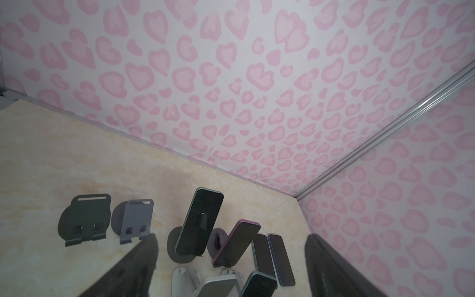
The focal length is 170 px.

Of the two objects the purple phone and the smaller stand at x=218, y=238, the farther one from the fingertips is the smaller stand.
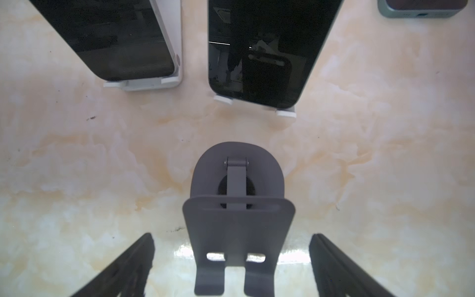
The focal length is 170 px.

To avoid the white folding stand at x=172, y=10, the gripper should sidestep right.
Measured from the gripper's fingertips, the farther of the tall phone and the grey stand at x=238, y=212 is the tall phone.
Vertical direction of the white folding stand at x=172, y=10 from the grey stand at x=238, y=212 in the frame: up
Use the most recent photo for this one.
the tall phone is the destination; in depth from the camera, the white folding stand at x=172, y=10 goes closer
